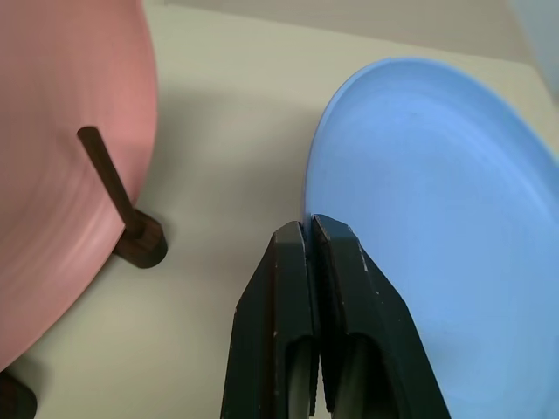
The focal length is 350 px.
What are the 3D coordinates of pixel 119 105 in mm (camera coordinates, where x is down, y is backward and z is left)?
(-51, -166, 75)

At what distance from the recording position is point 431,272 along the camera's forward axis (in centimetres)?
13.7

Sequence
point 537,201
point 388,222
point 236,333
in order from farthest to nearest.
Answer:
point 537,201, point 388,222, point 236,333

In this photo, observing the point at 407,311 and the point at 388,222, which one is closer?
the point at 407,311

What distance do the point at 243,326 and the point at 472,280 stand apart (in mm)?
123

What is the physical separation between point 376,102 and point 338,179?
0.164 ft

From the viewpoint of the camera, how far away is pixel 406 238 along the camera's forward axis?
0.137 m

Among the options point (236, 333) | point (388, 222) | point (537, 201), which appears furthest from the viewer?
point (537, 201)

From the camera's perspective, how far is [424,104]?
0.176m

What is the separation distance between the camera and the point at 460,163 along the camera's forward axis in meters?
0.181

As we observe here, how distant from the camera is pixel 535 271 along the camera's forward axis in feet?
0.567

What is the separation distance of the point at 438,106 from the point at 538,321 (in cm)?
11.4

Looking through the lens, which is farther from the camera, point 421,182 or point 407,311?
point 421,182

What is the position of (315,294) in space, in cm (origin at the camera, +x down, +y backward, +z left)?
(1.8, -7.4, -0.9)

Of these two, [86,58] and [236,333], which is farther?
[86,58]

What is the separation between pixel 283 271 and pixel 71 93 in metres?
0.146

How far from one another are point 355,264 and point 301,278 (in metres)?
0.012

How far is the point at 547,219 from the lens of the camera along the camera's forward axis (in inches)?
7.60

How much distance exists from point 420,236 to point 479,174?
7.5cm

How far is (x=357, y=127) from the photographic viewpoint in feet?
0.470

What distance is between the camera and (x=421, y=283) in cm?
13.2

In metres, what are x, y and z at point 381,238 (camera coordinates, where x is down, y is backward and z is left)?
(0.011, -0.130, -0.040)

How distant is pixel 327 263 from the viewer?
0.075 metres
